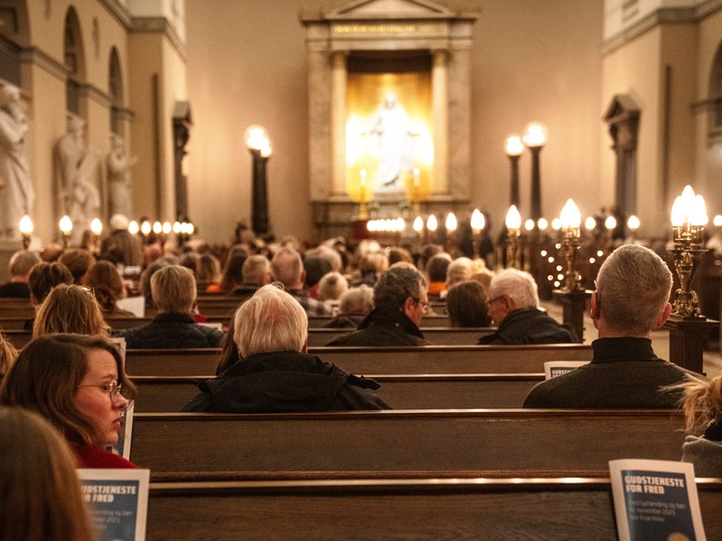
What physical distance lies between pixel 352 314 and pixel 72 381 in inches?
162

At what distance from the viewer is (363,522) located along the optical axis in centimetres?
234

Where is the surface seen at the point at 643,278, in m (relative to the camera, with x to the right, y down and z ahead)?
(0.99, 0.03, 3.41)

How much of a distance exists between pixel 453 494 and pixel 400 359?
8.30 feet

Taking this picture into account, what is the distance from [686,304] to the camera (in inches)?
176

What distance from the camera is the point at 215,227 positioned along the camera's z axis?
25265 millimetres

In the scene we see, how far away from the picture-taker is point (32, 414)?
124 centimetres

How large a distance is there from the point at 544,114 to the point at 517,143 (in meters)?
10.5

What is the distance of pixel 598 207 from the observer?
82.7ft

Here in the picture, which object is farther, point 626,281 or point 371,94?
point 371,94

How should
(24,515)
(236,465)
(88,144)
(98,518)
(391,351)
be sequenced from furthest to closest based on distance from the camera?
(88,144), (391,351), (236,465), (98,518), (24,515)

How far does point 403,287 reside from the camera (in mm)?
5276

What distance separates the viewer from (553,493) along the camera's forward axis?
2437 millimetres

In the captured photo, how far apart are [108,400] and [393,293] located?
122 inches

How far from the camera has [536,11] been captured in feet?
83.4

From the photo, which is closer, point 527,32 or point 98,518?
point 98,518

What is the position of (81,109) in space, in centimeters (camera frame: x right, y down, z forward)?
(-522, -301, 1775)

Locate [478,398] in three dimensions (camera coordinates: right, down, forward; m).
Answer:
(0.52, 0.56, 4.24)

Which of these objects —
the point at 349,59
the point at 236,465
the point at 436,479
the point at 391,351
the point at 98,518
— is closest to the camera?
the point at 98,518

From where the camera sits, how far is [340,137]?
2286 cm

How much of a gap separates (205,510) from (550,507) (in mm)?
856

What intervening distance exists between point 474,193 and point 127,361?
69.2 feet
